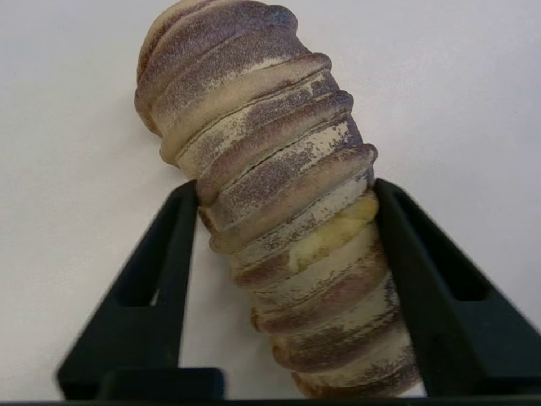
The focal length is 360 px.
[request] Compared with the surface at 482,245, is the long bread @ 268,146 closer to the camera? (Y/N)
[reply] Y
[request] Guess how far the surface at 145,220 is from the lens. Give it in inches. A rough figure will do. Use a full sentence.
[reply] Measured from the camera, the surface at 145,220 is 6 inches away.
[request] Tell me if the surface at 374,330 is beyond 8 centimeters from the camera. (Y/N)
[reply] Y
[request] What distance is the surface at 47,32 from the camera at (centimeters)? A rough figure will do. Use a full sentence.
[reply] The camera sees the surface at 47,32 at a depth of 15 centimeters.
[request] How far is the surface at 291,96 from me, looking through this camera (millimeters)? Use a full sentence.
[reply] The distance from the camera to the surface at 291,96 is 110 millimeters.
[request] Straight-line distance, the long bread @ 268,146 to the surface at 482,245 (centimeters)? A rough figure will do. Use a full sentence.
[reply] The distance separating the long bread @ 268,146 and the surface at 482,245 is roughly 11 centimeters.
